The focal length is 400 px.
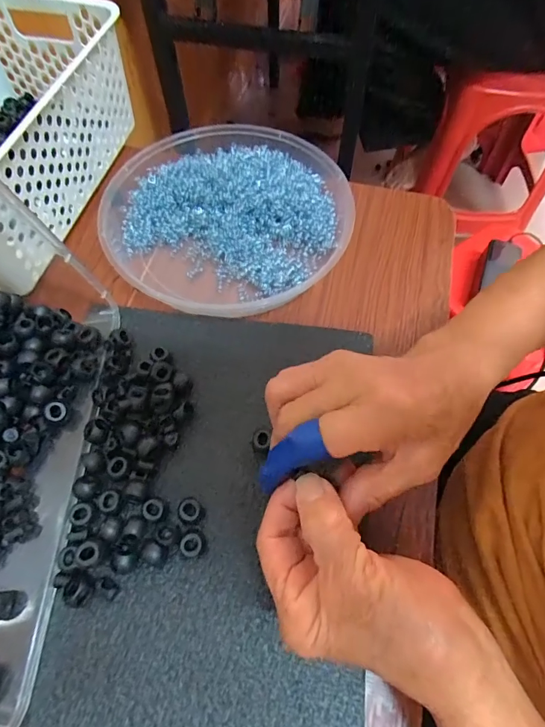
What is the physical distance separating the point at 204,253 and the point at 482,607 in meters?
0.37

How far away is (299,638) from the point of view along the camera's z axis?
0.599ft

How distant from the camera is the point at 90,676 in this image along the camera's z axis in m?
0.23

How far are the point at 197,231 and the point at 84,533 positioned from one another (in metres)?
0.28

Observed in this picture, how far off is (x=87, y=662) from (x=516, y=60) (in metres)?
1.02

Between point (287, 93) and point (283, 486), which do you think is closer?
point (283, 486)

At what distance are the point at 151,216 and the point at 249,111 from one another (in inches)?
37.30

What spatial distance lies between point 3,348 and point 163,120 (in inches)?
28.98

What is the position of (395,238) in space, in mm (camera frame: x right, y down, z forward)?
(125, -127, 402)

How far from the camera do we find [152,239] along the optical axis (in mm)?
392

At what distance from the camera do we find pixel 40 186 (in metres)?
0.34

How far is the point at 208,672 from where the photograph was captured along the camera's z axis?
23.5 cm

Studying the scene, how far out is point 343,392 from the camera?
20.6 cm

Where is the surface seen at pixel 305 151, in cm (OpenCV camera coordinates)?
(3.5, -22.2, 41.5)

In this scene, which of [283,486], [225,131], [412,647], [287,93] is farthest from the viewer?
[287,93]

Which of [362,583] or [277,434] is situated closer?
[362,583]

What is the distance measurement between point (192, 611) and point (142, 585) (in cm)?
3.6

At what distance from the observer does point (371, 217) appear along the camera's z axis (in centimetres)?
40.6

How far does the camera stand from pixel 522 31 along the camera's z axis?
663mm

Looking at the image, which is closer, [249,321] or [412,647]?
[412,647]

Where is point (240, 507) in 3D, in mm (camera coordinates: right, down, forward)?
(-23, 102, 280)

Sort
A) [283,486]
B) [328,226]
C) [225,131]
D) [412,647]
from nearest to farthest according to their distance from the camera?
[412,647]
[283,486]
[328,226]
[225,131]

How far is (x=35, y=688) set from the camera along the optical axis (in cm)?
23.2
